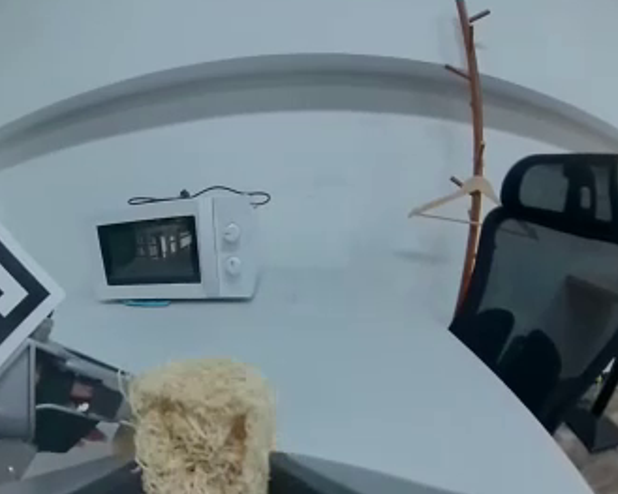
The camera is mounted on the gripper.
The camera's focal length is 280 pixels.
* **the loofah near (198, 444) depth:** 7.7 cm
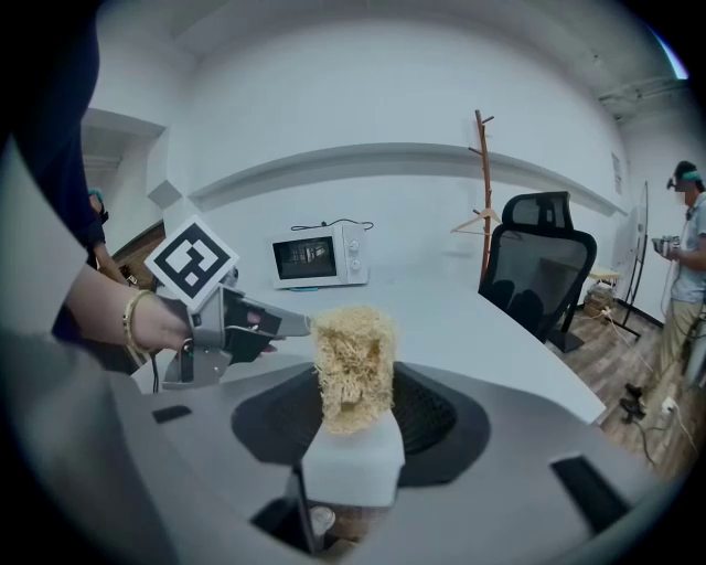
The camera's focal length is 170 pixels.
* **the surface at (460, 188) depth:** 95.8 cm
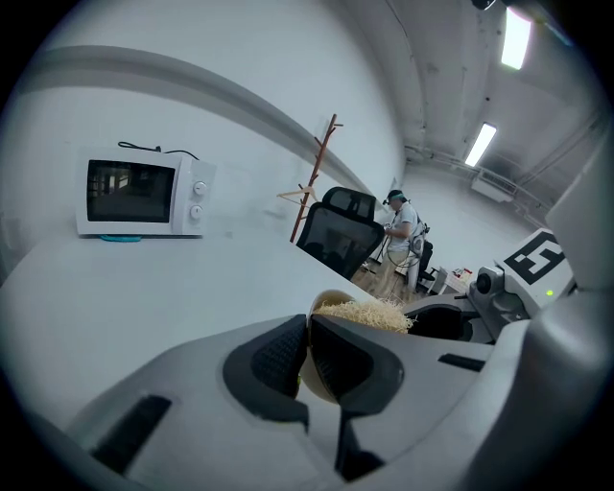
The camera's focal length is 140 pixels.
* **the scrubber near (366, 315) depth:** 9.7 cm
